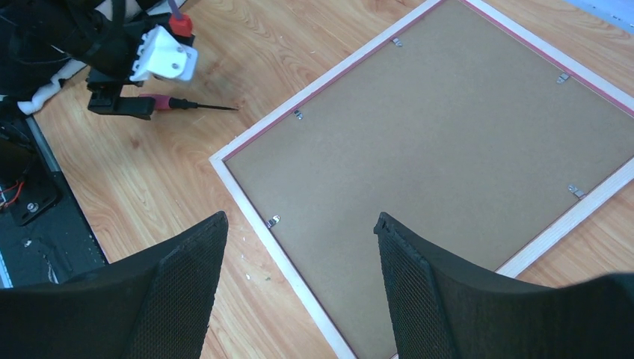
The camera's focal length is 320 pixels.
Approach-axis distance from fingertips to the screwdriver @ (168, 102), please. approximately 0.288 m
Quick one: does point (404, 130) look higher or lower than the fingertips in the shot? higher
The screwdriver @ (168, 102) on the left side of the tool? yes
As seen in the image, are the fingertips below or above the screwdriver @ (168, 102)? below
